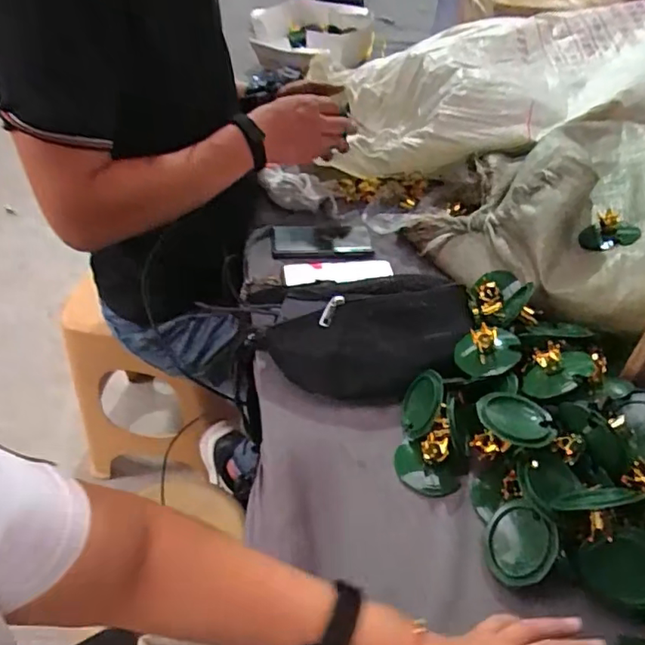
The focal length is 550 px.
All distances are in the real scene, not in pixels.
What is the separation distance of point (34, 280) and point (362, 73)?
1.402 m

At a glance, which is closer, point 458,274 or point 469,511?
point 469,511

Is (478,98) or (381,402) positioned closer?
(381,402)

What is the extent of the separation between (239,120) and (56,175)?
0.242 m

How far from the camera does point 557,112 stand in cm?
99.3

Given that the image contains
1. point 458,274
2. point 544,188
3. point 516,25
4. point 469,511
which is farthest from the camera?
point 516,25

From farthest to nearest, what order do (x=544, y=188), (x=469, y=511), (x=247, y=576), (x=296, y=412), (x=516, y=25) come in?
(x=516, y=25) > (x=544, y=188) > (x=296, y=412) > (x=469, y=511) > (x=247, y=576)

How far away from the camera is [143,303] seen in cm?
86.6

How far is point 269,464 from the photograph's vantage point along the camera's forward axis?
0.597 meters

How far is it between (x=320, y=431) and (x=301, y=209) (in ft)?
1.512

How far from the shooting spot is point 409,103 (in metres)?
1.070

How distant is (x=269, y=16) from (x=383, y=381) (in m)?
1.366

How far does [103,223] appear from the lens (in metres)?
0.663

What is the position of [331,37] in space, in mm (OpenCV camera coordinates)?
(23, -712, 1395)

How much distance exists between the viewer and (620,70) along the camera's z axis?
39.66 inches

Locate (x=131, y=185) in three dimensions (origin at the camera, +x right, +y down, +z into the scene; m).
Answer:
(-0.217, -0.156, 0.650)

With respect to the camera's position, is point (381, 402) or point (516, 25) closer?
point (381, 402)

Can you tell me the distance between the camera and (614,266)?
0.706 m

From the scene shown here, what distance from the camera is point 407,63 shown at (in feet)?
3.681

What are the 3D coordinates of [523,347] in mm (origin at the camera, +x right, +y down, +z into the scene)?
(233, 30, 628)

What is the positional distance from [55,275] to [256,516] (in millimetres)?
1691

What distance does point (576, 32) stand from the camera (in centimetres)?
111.8

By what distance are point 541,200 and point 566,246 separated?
0.072 m
